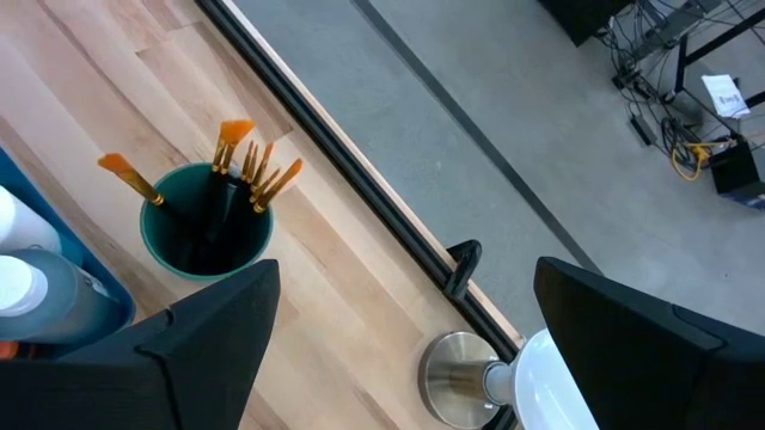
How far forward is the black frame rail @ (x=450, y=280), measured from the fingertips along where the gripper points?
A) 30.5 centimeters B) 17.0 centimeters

A

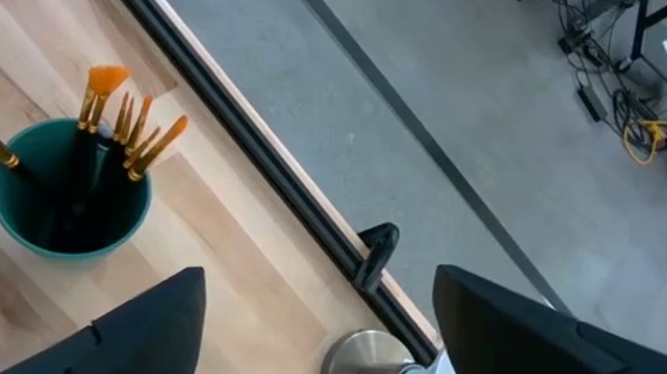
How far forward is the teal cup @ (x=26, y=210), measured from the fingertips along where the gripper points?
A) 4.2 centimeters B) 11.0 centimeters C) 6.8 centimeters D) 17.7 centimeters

D

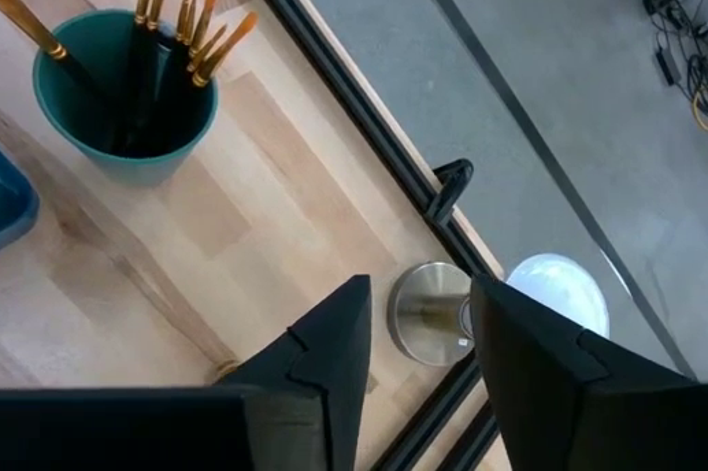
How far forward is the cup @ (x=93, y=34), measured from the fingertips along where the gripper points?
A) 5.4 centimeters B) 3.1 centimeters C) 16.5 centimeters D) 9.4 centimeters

C

